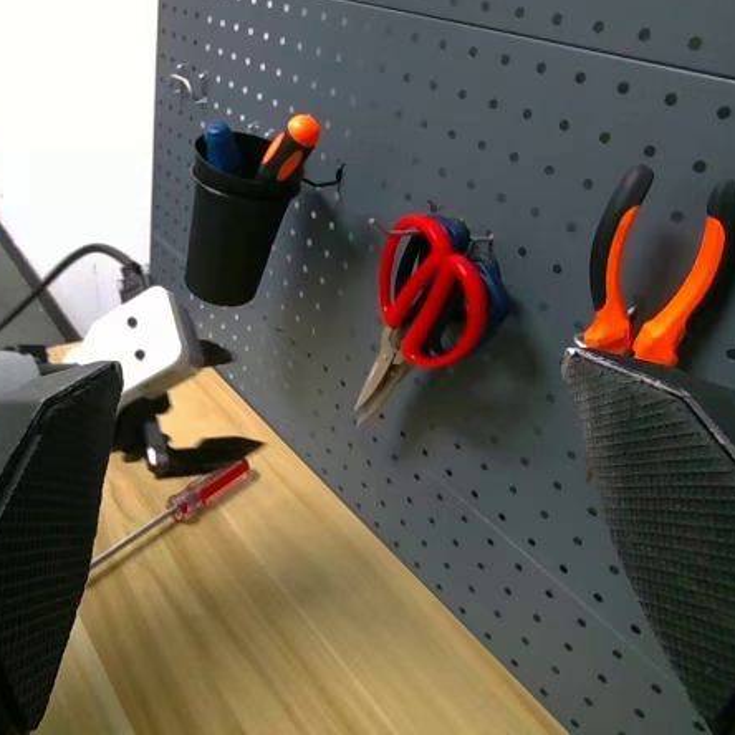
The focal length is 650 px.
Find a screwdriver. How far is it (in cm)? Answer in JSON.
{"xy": [288, 151], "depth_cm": 42.4}
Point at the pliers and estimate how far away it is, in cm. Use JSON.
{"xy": [610, 333], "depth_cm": 31.7}
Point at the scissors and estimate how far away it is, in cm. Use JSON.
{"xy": [436, 292], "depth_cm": 37.6}
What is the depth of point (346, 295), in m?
0.523
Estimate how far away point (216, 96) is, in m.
0.620
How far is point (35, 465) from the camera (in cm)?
7.1
